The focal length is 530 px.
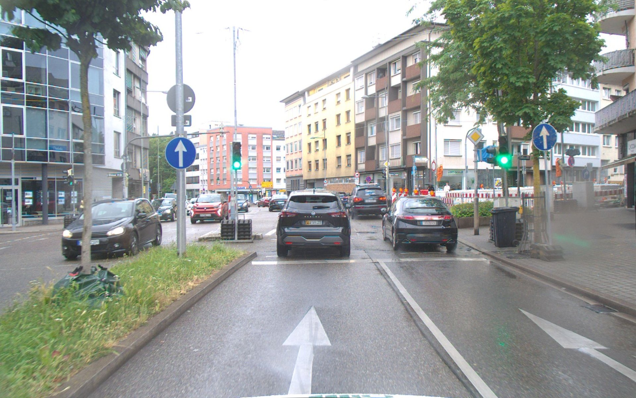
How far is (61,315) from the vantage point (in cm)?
529

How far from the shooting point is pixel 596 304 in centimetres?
786

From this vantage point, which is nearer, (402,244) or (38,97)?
(402,244)

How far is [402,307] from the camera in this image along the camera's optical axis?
746cm

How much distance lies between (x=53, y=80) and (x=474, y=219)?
28.5 meters

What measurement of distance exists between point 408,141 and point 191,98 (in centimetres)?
4749

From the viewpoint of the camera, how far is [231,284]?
9.13 meters

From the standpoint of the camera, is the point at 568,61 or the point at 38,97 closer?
the point at 568,61

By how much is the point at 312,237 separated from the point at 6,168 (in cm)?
2590

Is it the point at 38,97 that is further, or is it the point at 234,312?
the point at 38,97

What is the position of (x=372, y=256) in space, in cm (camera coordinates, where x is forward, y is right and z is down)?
(1320, 122, 143)

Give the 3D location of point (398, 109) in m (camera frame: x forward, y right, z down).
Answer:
(57.41, 8.08, -8.79)

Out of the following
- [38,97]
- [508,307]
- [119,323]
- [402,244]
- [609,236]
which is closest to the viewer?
[119,323]

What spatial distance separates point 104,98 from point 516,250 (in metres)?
29.8

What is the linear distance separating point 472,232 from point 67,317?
51.2 feet

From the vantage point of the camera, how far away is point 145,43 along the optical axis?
6.42 metres

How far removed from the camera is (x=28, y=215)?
31747mm

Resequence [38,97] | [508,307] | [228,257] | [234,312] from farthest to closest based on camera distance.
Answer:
[38,97] > [228,257] > [508,307] > [234,312]

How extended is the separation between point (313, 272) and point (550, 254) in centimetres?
540

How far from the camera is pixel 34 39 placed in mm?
5907

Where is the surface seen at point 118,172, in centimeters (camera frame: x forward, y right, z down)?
(4135, -1587, -167)

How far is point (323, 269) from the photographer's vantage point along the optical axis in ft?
35.6

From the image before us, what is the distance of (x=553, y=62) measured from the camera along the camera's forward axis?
40.3 feet
